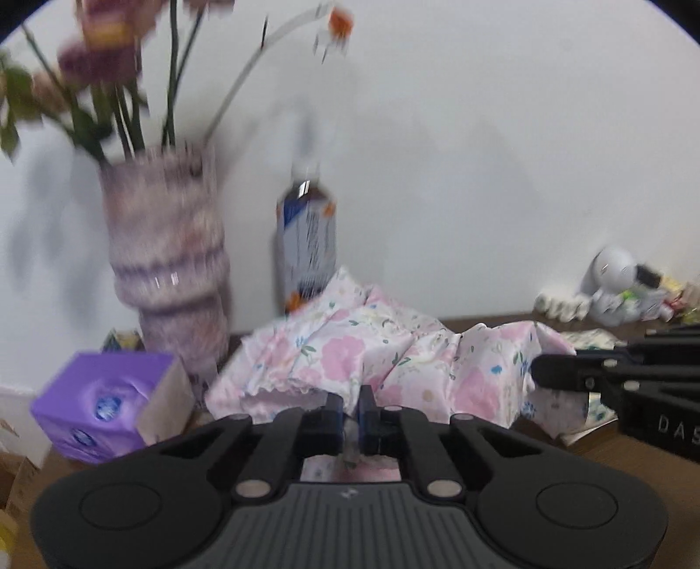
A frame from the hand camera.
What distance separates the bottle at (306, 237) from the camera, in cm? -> 31.8
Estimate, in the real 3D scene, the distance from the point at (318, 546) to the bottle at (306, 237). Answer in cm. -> 30.1
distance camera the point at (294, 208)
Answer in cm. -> 30.5
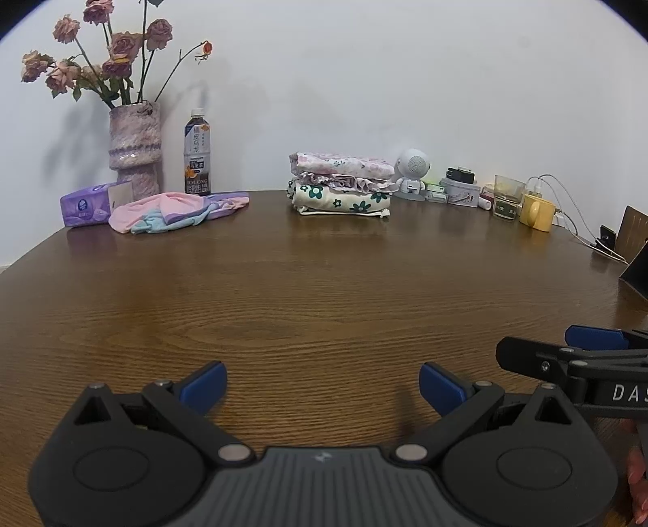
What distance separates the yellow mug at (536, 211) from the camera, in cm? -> 59.8
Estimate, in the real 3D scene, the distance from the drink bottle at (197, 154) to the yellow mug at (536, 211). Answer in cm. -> 83.1
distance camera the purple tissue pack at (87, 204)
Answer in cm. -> 42.7
